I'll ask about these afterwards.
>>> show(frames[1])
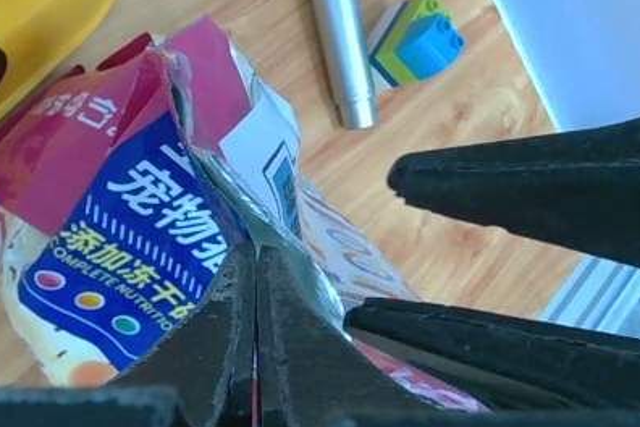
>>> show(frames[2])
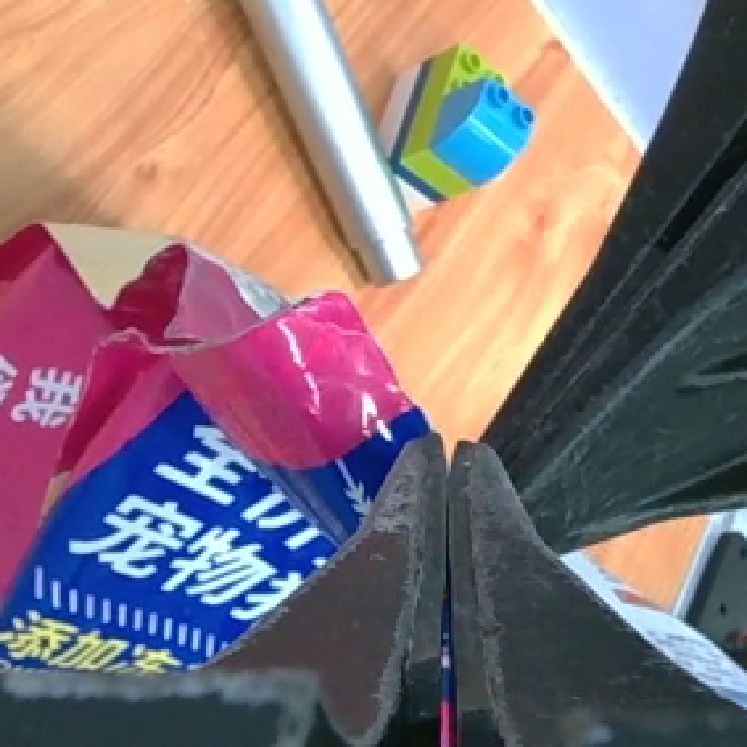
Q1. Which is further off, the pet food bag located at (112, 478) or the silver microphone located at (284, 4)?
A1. the silver microphone

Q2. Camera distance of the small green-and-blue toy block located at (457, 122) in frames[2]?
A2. 49.7 centimeters

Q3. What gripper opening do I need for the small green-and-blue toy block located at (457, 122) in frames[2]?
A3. 6.6 centimeters

